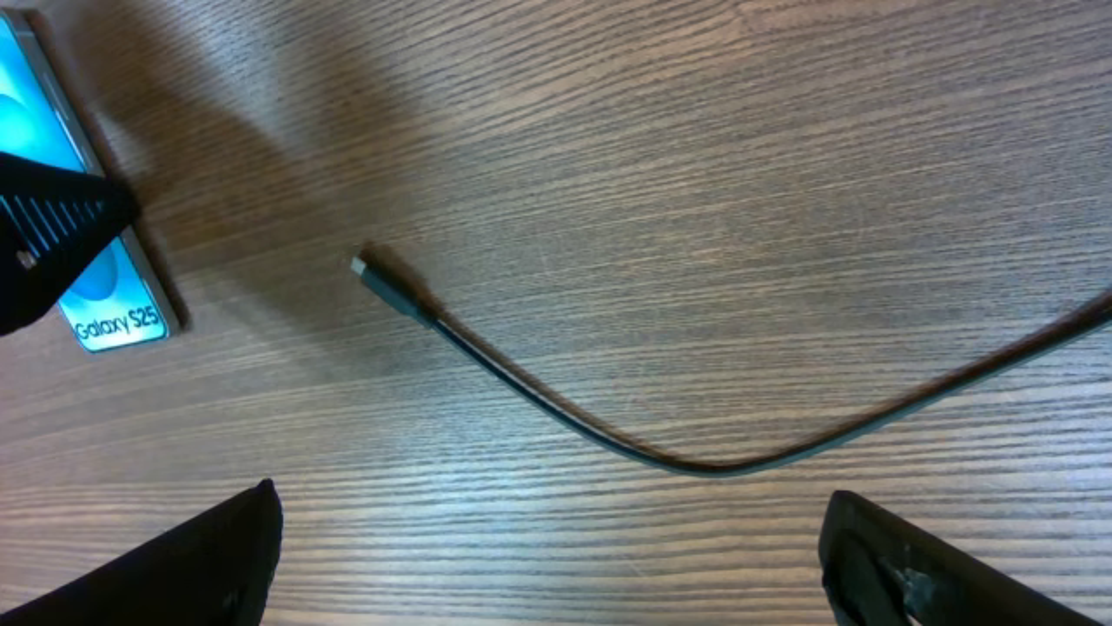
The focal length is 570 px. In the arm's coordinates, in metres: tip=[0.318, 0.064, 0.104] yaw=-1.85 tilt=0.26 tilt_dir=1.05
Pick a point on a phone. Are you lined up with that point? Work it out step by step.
Phone: at (113, 305)
Spot straight below the gripper: (636, 296)
Error right in the picture: about -0.243 m
Error up in the picture: about -0.025 m
Picture right, in the arm's axes = (cos(yaw), sin(yaw)) = (cos(-1.85), sin(-1.85)) = (-0.276, -0.961)
Picture up, in the arm's axes = (-sin(yaw), cos(yaw)) = (0.961, -0.276)
Move = error right * picture right + error up * picture up = -0.243 * (-0.276, -0.961) + (-0.025) * (0.961, -0.276) = (0.043, 0.240) m
Target = tip + move = (0.318, 0.064) + (0.043, 0.240) = (0.361, 0.304) m
Length of the move = sqrt(0.043^2 + 0.240^2) = 0.244 m
Lined up (within 0.02 m)? 0.244 >= 0.02, so no
